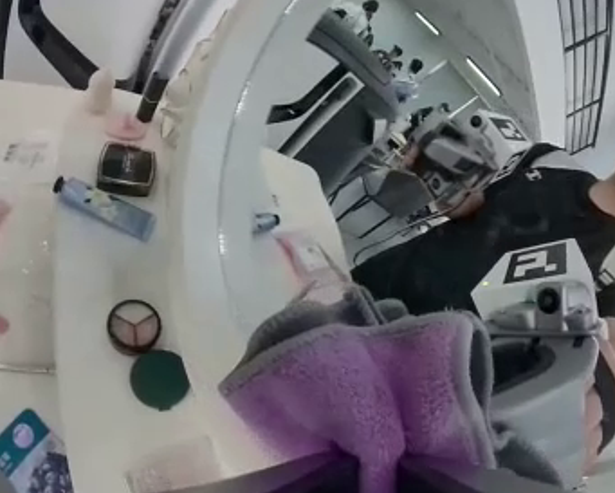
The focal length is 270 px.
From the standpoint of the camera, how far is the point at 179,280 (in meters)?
0.22

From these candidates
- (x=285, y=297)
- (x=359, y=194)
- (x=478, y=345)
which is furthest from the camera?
(x=359, y=194)

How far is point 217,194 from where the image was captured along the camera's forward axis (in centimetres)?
25.2

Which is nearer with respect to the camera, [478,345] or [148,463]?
[478,345]

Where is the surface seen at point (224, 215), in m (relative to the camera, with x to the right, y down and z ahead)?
(-0.073, -0.028, 0.251)

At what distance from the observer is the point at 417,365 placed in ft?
0.30

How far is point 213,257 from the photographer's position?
0.23 metres

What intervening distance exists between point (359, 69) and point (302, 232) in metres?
0.54

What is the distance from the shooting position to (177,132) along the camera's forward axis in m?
0.34

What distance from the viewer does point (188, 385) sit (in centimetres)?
24.3

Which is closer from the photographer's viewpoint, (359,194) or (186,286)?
(186,286)

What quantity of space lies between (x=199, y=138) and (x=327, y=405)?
247mm

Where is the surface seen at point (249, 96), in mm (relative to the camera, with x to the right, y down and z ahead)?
(-58, -142, 262)

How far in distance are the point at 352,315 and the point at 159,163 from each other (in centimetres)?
35.8

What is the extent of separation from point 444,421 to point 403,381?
23 mm

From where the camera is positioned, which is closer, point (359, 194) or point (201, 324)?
point (201, 324)

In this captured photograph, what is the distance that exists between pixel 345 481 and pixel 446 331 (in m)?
0.07

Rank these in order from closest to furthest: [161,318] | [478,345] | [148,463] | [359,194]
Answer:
[478,345]
[148,463]
[161,318]
[359,194]

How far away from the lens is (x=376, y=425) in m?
0.08

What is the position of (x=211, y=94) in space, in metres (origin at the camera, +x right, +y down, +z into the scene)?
(-0.088, -0.137, 0.248)

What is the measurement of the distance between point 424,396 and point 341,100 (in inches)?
36.71

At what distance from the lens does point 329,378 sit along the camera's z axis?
96 mm

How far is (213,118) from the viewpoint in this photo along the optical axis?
252 millimetres
